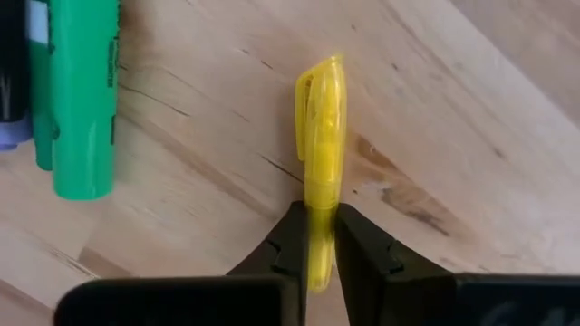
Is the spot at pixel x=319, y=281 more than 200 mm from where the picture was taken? no
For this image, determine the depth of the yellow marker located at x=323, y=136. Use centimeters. approximately 8.4 cm
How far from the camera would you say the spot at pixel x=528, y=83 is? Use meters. approximately 0.078 m
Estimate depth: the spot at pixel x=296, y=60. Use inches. approximately 3.1 in
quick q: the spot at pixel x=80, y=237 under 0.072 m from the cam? no
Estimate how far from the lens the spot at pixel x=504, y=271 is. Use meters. approximately 0.099 m
